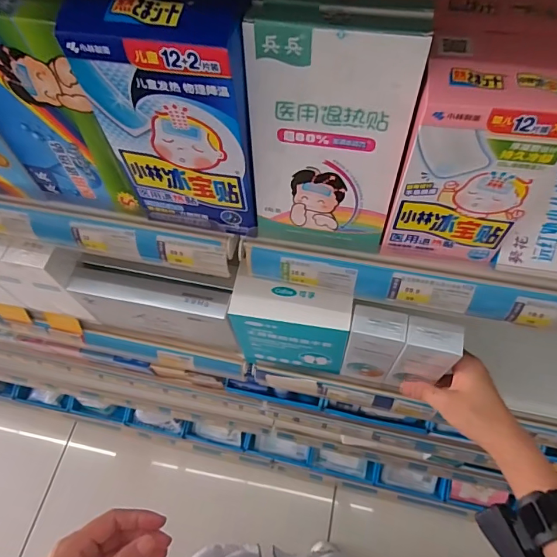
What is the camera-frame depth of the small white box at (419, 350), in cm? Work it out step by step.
Edges: (385, 381), (463, 327)
True size parallel to the image plane ≈ 9.8 cm
Size in pixels = √((463 - 385)² + (381 - 327)²) = 95 px
Focal length ≈ 430 px
Distance from the camera = focal length × true size / size in pixels = 430 × 9.8 / 95 = 44.4 cm
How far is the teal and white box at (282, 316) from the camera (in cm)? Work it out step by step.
Edges: (227, 312), (348, 338)
True size parallel to the image plane ≈ 13.7 cm
Size in pixels = √((348 - 227)² + (338 - 312)²) = 124 px
Distance from the camera = focal length × true size / size in pixels = 430 × 13.7 / 124 = 47.5 cm
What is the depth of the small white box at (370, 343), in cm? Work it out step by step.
Edges: (381, 308), (365, 380)
True size parallel to the image plane ≈ 8.0 cm
Size in pixels = √((381 - 365)² + (380 - 308)²) = 74 px
Distance from the camera = focal length × true size / size in pixels = 430 × 8.0 / 74 = 46.5 cm
